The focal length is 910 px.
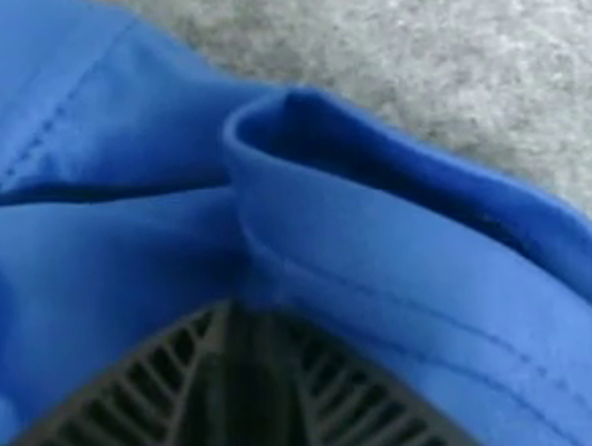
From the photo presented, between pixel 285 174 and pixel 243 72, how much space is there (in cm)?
6.5

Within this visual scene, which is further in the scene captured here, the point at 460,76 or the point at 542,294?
the point at 460,76

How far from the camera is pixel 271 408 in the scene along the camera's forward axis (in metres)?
0.118

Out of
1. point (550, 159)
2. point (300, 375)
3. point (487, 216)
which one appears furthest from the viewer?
point (550, 159)

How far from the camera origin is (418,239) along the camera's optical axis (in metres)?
0.124

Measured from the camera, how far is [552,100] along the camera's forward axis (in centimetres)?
17.9

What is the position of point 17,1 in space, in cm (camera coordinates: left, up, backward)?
(4.6, 3.7, -15.6)

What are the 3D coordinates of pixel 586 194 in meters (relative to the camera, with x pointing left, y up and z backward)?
(-0.055, 0.005, -0.170)

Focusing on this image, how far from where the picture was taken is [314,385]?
0.364 ft

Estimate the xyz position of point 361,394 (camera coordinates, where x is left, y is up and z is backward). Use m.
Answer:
(-0.008, -0.020, -0.108)

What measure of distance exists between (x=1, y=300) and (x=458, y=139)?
0.290 feet

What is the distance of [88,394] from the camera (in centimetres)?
10.5

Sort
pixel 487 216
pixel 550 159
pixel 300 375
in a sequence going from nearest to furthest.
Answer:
1. pixel 300 375
2. pixel 487 216
3. pixel 550 159

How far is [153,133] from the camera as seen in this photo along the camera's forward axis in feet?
0.491

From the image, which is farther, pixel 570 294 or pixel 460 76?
pixel 460 76

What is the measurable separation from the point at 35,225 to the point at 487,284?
68 millimetres

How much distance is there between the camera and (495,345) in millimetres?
120

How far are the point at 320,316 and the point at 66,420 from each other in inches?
1.50

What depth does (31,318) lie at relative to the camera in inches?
5.45

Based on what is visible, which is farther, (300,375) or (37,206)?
(37,206)

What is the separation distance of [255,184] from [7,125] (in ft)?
0.146

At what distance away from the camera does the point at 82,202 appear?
0.149 meters
